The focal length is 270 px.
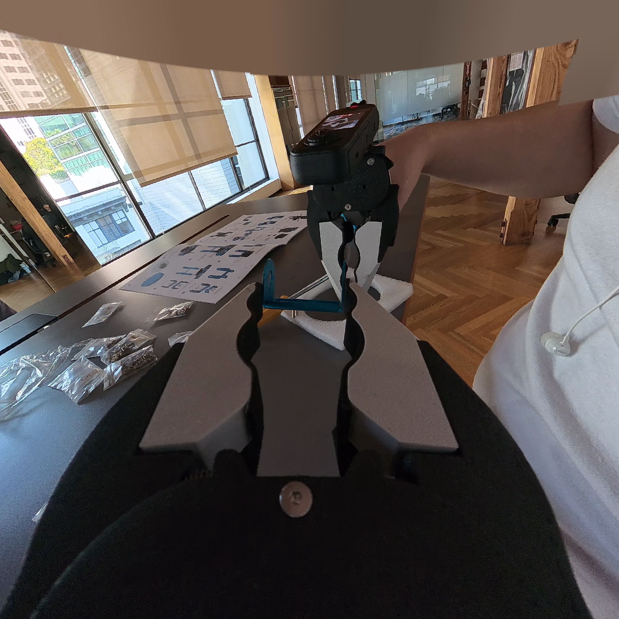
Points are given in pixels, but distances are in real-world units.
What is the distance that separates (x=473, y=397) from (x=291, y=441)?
0.532 feet

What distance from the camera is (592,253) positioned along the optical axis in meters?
0.171

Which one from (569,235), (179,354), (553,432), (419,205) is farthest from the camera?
(419,205)

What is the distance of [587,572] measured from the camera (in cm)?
12.9

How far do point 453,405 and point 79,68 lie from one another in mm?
4631

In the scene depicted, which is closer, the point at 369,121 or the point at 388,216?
the point at 369,121

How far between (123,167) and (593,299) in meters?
4.660

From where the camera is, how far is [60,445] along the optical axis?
24.8 cm

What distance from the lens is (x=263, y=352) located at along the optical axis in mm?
295

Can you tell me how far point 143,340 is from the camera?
1.178 feet

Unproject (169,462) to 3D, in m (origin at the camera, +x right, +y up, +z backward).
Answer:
(-0.031, -0.033, -0.059)

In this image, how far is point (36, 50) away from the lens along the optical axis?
257.1 centimetres

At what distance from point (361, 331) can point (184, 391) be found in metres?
0.060

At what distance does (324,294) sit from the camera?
1.191 ft

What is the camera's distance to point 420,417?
0.069 metres

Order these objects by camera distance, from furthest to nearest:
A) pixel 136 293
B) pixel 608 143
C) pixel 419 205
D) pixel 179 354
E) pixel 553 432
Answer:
pixel 419 205
pixel 136 293
pixel 608 143
pixel 553 432
pixel 179 354

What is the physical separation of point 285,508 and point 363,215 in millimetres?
258

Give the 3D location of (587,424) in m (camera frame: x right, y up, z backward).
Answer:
(0.151, -0.062, -0.152)

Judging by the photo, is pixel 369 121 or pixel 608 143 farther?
pixel 608 143

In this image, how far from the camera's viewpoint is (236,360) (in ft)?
0.279

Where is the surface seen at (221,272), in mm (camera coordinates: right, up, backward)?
(-160, 68, -490)

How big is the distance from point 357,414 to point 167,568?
46 mm

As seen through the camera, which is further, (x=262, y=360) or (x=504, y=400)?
(x=262, y=360)
